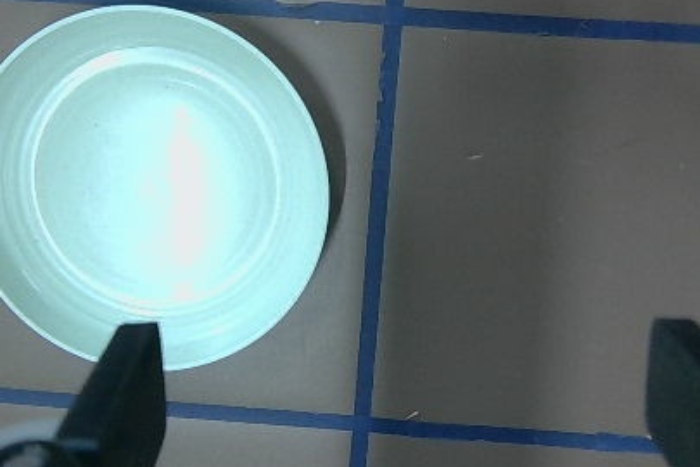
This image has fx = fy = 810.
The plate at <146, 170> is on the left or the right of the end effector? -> left
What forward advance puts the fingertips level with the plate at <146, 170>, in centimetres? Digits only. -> 27.9
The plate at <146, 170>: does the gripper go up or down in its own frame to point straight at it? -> down
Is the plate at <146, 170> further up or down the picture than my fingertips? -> up
